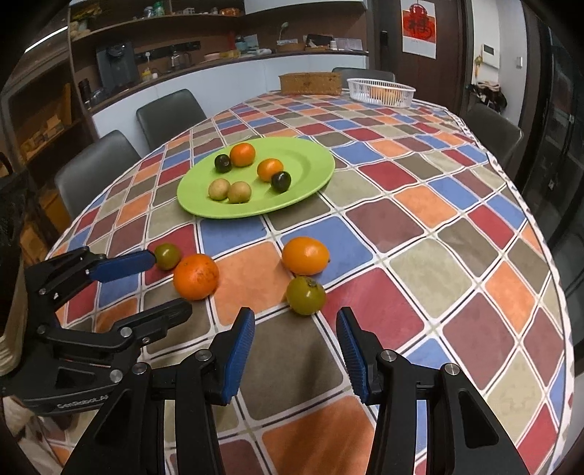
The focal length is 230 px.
The distance from the camera to the green tomato at pixel <305, 294> comes out to 0.151m.
The physical width of the green tomato at pixel <305, 294> comes out to 0.029m.
The distance from the camera to the white basket comes out to 0.567m.
Out of the wicker box at pixel <295, 83> and the green plate, closest to the camera is the green plate.
